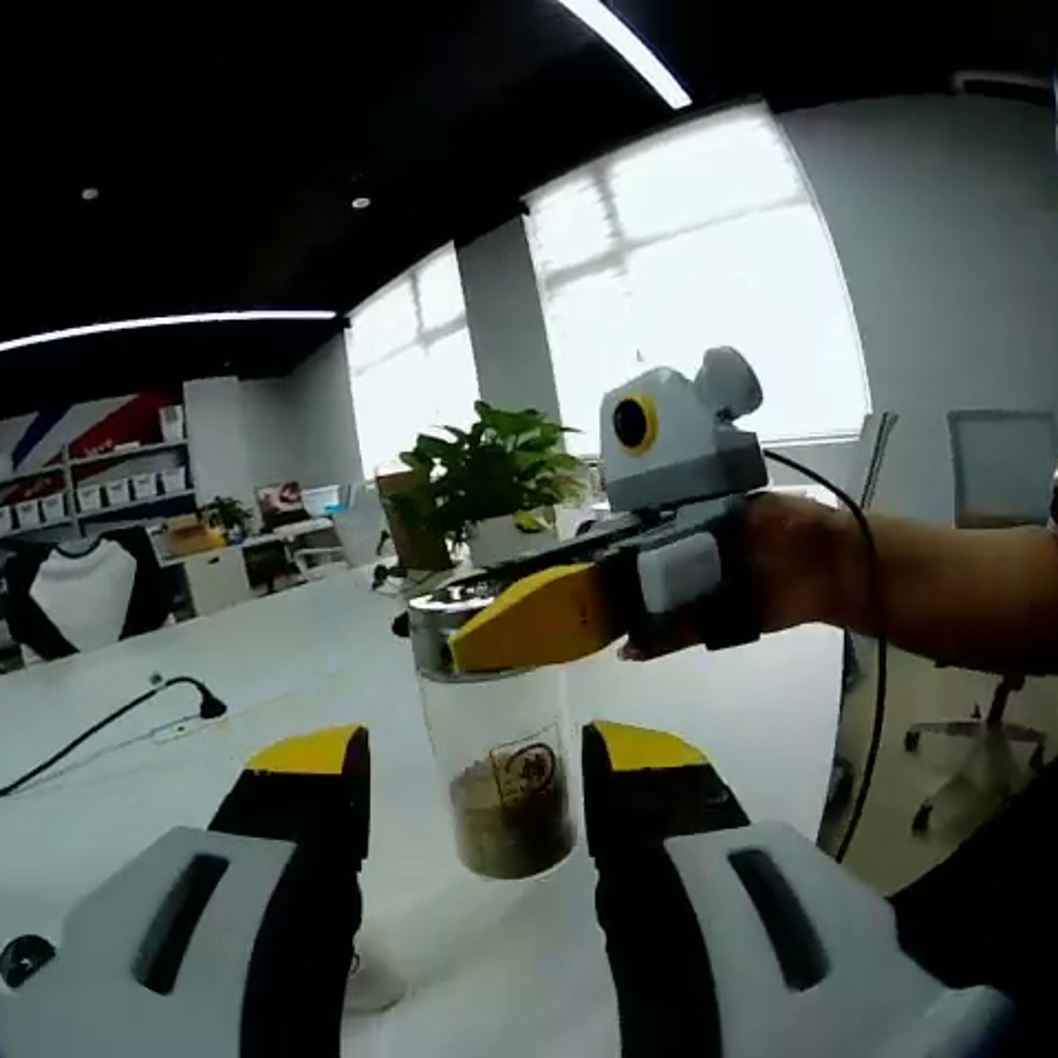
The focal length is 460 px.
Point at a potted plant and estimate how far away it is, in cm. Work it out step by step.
Location: (497, 474)
Opposite edges: (450, 538), (532, 410)
Size in the image = sqrt((532 - 450)**2 + (538 - 410)**2) = 152 px
Real size ~ 31.5 cm
Distance from the camera = focal length * real size / size in the image = 460 * 31.5 / 152 = 95.3 cm
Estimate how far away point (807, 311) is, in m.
1.585
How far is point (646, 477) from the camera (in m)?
0.211
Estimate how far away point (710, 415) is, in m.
0.183
